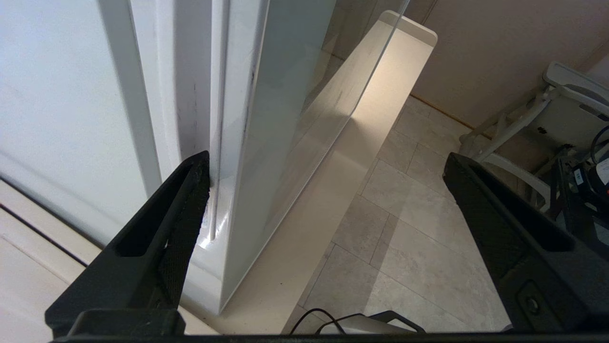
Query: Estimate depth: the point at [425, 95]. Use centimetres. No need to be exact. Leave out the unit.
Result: 209
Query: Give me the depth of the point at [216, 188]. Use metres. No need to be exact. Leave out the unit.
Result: 0.14
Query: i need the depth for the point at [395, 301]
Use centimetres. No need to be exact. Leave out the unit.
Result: 134
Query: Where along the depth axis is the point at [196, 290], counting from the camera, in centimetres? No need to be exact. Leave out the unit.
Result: 26
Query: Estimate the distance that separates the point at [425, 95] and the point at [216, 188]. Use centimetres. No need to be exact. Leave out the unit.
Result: 221
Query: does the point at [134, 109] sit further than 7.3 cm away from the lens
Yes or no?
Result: Yes
